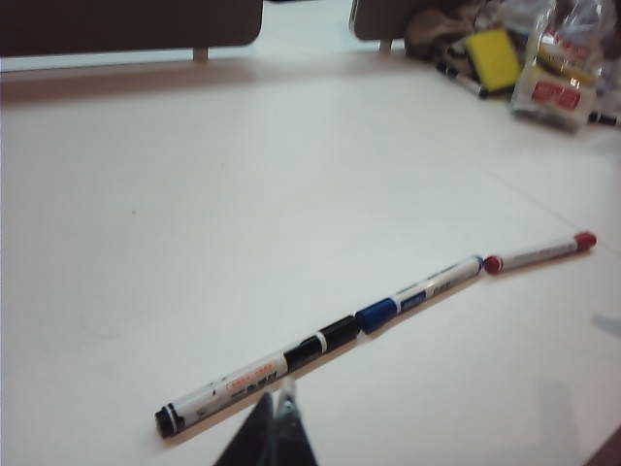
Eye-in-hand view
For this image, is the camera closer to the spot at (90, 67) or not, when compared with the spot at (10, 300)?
No

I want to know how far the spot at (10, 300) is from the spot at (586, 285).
Approx. 47.0 cm

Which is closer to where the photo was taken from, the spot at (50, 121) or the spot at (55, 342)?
The spot at (55, 342)

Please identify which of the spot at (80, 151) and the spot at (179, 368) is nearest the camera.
The spot at (179, 368)

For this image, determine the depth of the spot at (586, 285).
Approx. 40.9 cm

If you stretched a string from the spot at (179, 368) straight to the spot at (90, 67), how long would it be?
Approx. 52.9 cm

